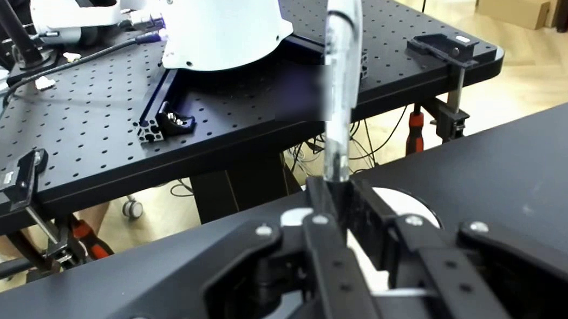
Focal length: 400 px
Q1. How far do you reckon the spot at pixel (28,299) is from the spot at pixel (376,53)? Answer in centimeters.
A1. 49.6 cm

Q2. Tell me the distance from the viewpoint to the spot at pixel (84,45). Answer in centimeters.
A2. 74.0 cm

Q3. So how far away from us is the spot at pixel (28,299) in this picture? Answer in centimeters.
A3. 38.9 cm

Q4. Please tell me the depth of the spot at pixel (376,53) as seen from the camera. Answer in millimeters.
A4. 539 mm

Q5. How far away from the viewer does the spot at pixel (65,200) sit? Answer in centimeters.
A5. 42.1 cm

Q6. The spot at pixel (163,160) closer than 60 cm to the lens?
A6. yes

